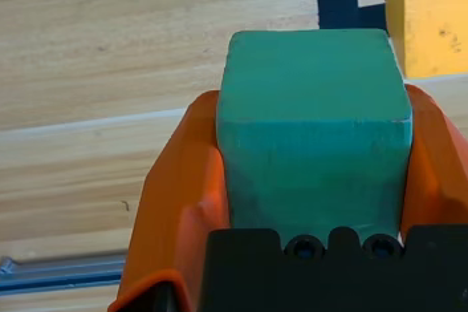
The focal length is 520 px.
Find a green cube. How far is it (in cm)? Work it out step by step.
Pixel: (313, 104)
Endpoints: (218, 139), (411, 134)
Size in the image = sqrt((411 - 218)^2 + (139 - 134)^2) = 193 px
Physical size ≈ 4.0 cm
Distance from the camera = focal length * physical size / size in the image = 520 * 4.0 / 193 = 10.8 cm
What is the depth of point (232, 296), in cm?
7.0
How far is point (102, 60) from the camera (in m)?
0.275
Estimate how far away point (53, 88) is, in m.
0.285
